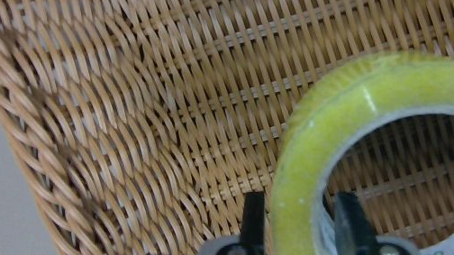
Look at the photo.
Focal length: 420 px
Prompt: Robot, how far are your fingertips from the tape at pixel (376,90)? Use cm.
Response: Around 5.8 cm.

